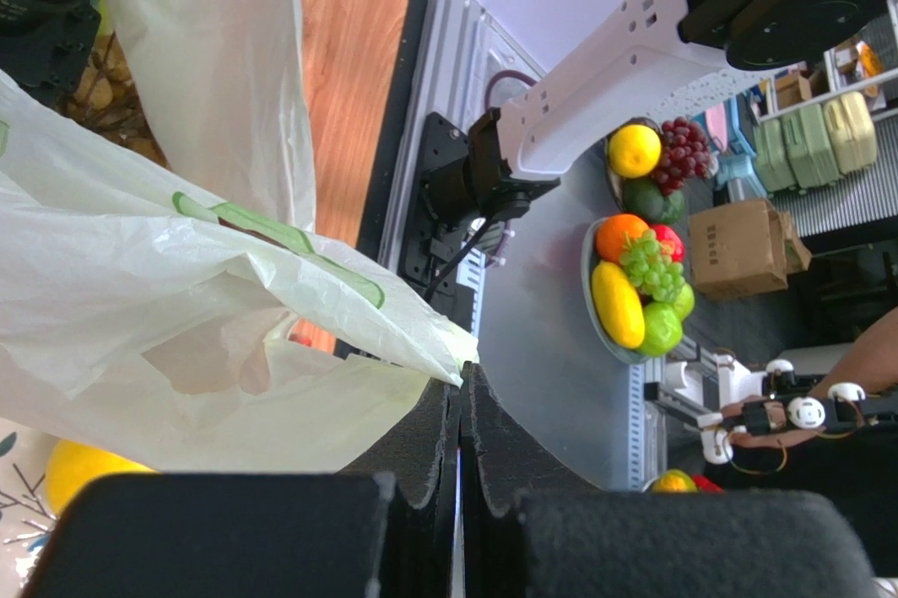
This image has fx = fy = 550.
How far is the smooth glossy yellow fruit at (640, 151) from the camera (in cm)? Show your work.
Actual span ≈ 7.8 cm
Edge pixels: (608, 151), (661, 151)
Span in pixels = 661 - 608 = 53 px
Depth = focal length * actual span / span in pixels = 550 * 7.8 / 53 = 80.9 cm
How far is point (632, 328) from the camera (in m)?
0.72
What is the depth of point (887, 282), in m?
4.32
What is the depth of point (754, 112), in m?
3.92
